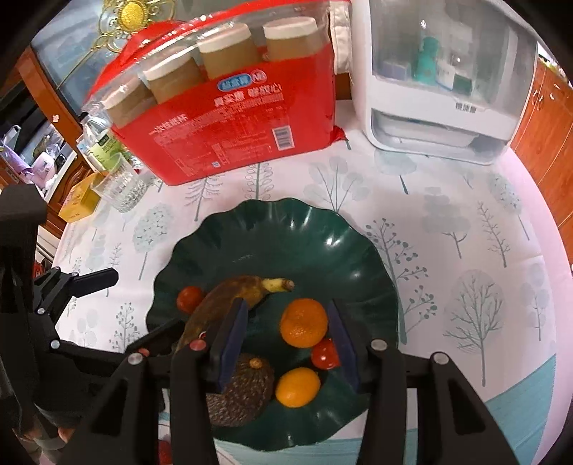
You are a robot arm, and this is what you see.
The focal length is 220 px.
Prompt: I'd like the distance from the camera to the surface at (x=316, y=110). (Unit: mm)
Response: 225 mm

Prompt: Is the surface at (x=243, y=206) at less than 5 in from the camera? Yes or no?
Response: no

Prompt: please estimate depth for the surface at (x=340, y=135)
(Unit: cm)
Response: 29 cm

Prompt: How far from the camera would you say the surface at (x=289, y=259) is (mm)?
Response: 214 mm

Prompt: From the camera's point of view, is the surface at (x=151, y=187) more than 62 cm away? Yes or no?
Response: no

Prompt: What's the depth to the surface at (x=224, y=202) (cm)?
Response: 28 cm

